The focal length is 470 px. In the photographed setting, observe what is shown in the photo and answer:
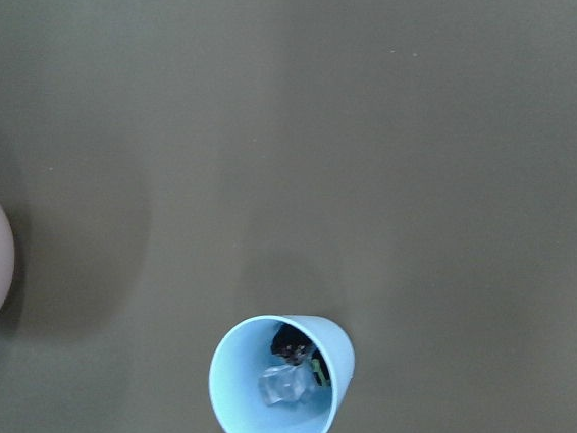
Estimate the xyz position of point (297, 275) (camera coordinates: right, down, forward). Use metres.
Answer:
(0.006, 0.043, 0.344)

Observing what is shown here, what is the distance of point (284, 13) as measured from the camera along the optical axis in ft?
1.19

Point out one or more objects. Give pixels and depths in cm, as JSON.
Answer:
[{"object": "cherries", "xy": [290, 341], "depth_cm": 30.5}, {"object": "cup wall", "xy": [235, 391], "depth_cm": 28.5}, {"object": "ice", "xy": [284, 385], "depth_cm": 29.9}]

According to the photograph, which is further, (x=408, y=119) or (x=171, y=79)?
(x=171, y=79)

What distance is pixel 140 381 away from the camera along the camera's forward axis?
0.39m

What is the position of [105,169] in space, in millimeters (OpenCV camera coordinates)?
(-161, -41, 417)

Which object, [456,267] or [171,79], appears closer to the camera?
[456,267]

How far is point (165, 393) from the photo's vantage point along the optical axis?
377mm

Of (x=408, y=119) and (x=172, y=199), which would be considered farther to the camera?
(x=172, y=199)

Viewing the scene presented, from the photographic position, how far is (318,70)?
350 mm

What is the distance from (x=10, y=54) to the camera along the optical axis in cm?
47.3

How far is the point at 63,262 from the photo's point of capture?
0.43 metres

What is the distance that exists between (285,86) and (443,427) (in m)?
0.26

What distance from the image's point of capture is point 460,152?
0.31m

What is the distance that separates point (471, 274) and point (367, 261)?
0.07 m

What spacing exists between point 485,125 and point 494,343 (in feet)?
0.46

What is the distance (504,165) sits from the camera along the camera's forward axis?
29.9 cm

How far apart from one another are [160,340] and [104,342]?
0.189 feet
